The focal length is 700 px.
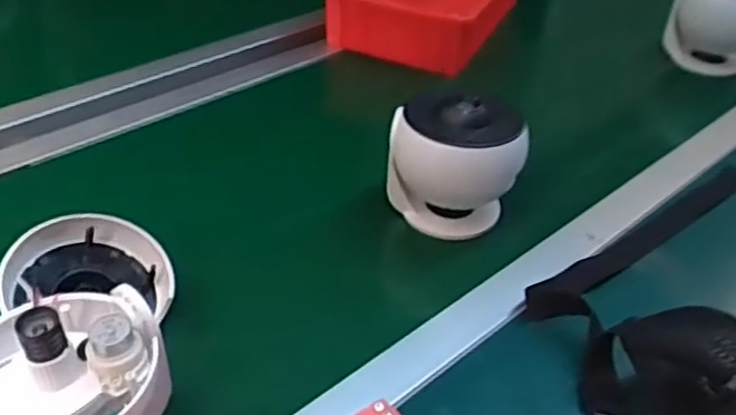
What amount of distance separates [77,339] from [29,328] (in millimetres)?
34

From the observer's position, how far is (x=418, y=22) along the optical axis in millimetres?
830

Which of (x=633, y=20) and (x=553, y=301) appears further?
(x=633, y=20)

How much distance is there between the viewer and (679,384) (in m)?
0.45

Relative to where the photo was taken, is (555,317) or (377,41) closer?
(555,317)

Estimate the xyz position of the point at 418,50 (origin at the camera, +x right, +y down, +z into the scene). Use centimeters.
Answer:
(6.1, -18.9, 84.4)

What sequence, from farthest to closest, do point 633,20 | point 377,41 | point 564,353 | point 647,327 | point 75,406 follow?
point 633,20 > point 377,41 > point 564,353 > point 647,327 > point 75,406

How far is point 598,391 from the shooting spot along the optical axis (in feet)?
1.59

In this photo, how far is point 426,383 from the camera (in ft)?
1.70

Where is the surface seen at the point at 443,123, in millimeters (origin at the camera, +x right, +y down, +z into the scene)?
(65, -72, 602)

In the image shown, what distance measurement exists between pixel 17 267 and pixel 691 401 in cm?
47.5

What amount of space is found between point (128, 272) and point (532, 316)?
1.056 feet

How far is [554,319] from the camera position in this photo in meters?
0.53

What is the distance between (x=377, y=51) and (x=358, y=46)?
30 millimetres

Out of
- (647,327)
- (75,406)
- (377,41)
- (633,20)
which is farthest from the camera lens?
(633,20)

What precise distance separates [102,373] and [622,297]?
1.738 feet

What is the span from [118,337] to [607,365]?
0.33 m

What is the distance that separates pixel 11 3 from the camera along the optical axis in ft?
4.40

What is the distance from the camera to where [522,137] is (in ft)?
1.98

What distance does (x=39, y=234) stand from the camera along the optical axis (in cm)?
52.8

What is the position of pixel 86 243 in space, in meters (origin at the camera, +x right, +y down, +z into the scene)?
(-0.222, 0.029, 0.552)

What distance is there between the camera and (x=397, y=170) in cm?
63.0
